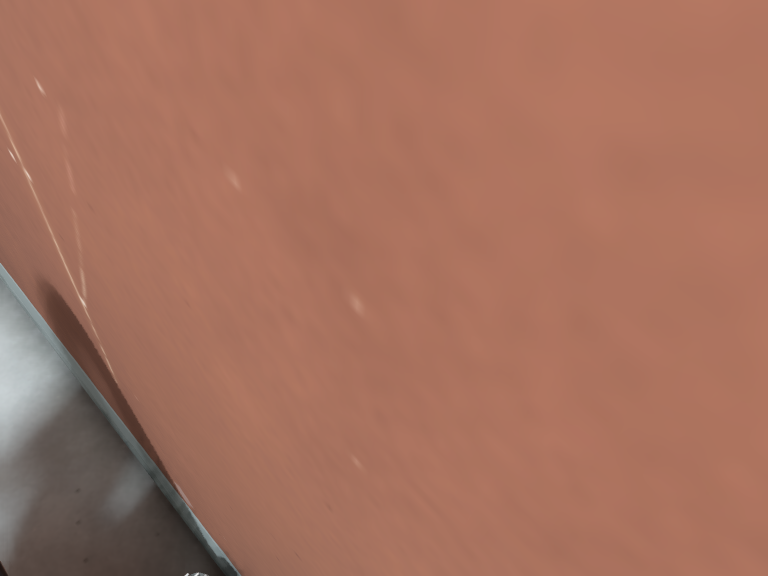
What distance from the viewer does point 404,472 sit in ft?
0.633

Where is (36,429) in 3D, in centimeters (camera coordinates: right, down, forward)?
(-54.1, 22.0, 104.2)

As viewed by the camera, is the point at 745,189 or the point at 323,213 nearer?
the point at 745,189

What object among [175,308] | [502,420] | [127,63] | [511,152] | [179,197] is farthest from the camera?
[175,308]

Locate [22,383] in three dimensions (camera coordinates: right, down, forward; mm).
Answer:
(-587, 155, 1086)

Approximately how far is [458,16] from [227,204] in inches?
4.39

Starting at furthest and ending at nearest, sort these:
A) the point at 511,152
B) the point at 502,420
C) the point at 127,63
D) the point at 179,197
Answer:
the point at 179,197
the point at 127,63
the point at 502,420
the point at 511,152

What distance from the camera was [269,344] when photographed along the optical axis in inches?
8.83

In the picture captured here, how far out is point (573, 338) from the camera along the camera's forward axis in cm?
10.5

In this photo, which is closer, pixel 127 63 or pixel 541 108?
pixel 541 108

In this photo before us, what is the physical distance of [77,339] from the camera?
722mm

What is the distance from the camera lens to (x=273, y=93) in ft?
0.442

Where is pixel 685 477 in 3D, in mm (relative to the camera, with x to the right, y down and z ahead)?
(46, 29, 103)

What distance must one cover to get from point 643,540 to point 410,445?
0.071 metres

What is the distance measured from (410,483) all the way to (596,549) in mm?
69

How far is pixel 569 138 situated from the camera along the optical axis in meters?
0.085

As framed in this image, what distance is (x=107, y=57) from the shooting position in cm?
19.5

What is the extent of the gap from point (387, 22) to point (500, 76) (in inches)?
0.85

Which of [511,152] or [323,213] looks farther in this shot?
[323,213]

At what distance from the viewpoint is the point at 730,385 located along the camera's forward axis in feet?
0.285

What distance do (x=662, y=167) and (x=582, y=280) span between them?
0.078 ft

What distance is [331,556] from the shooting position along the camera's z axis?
331 mm

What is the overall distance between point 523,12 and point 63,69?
205 mm
